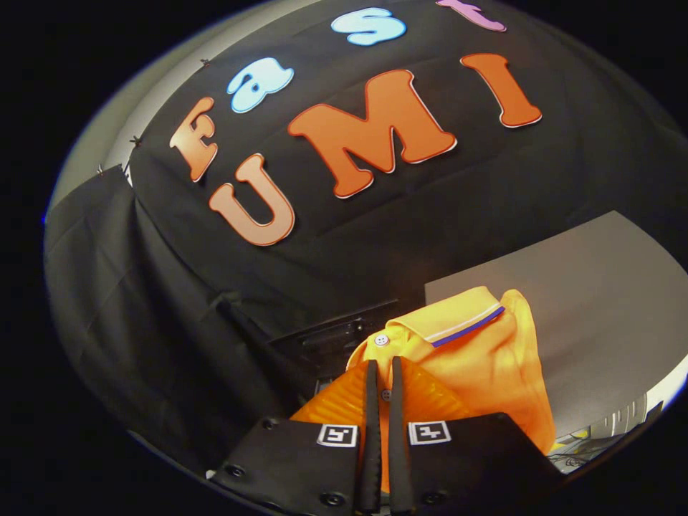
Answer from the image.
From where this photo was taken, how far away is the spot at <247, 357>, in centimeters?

85.0 centimeters

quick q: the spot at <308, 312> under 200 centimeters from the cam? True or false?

true

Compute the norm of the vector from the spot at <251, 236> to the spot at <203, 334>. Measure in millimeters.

505 millimeters

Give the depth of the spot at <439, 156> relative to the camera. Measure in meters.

0.507 meters

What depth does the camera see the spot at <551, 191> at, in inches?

18.1 inches

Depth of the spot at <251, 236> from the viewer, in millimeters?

787 millimeters

